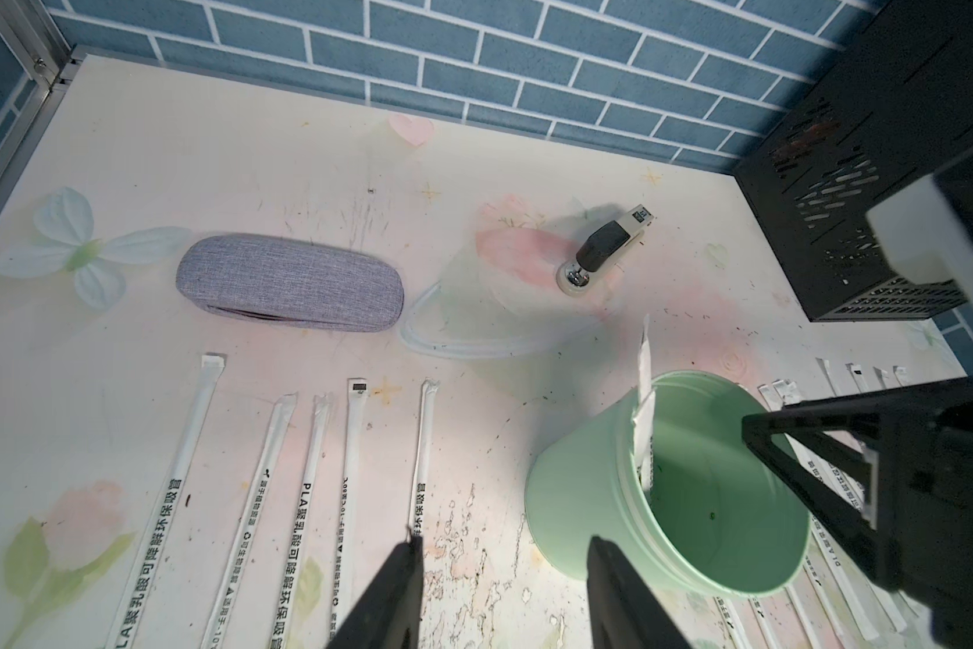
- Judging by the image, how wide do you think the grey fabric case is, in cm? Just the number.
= 6.3
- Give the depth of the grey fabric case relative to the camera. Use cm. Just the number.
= 29.3
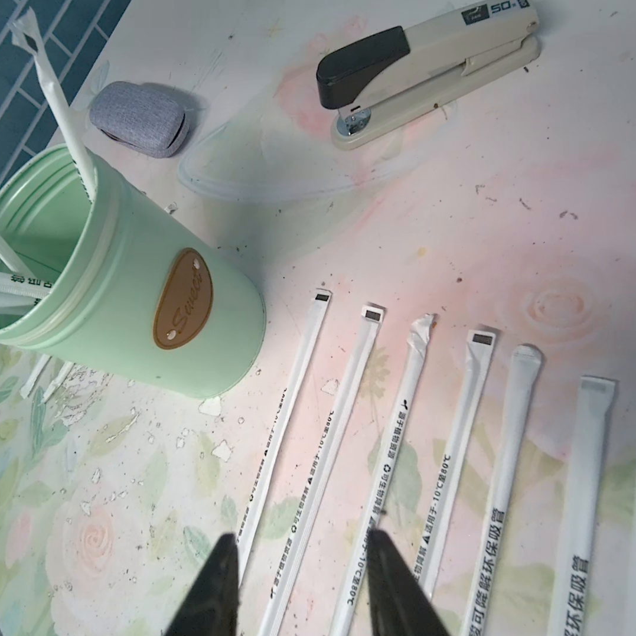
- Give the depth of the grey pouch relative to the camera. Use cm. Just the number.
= 43.5
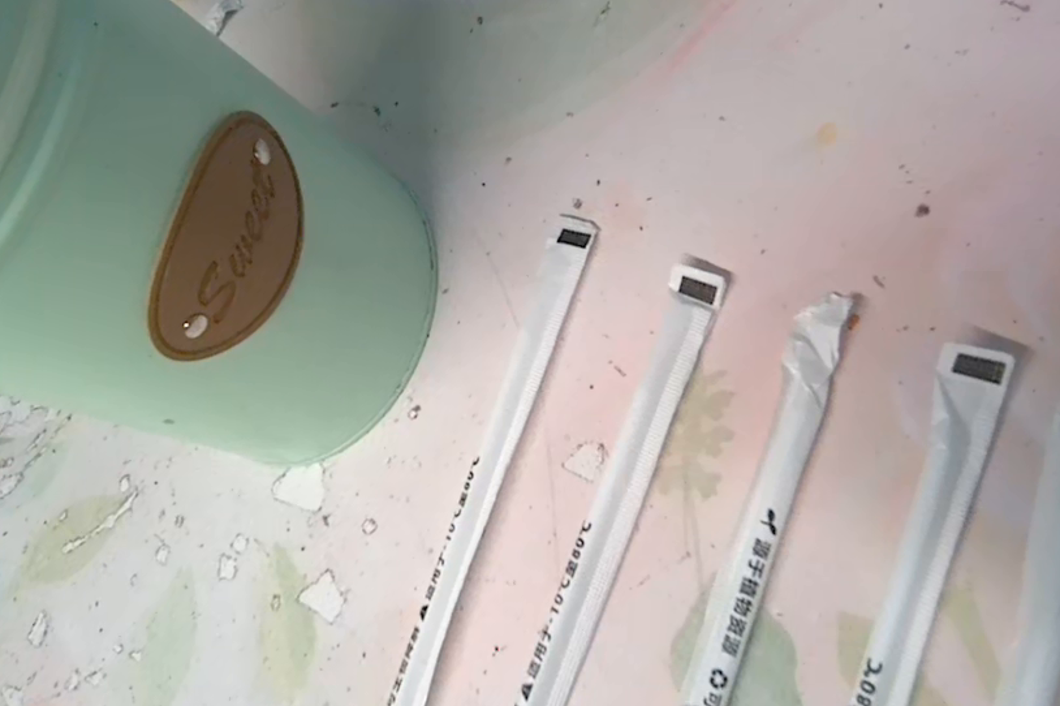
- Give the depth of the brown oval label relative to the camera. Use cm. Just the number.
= 21.0
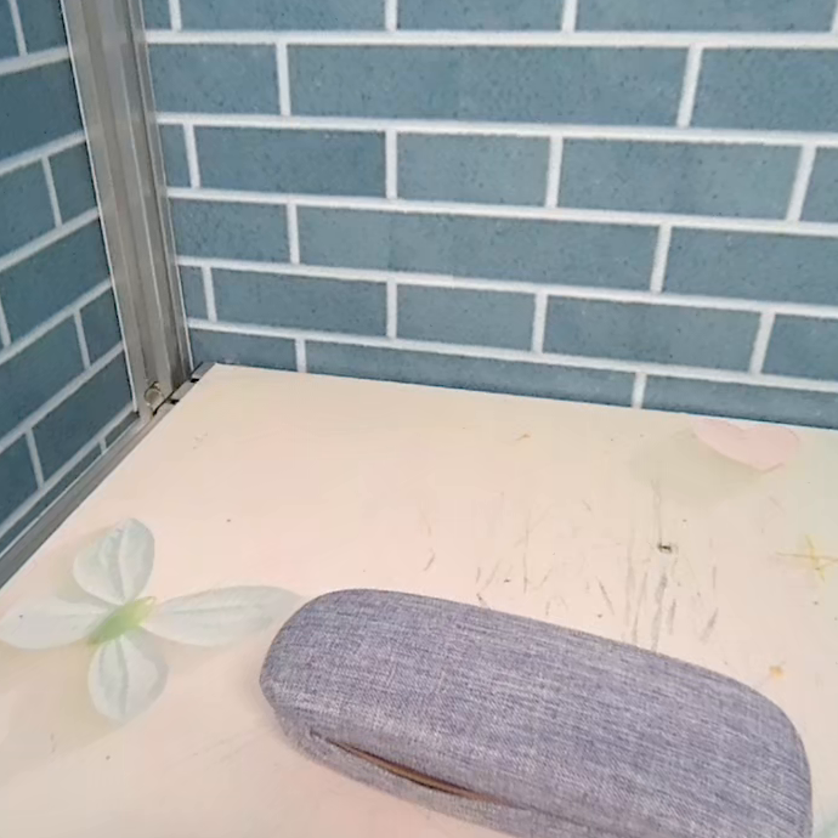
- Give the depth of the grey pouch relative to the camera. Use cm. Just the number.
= 22.9
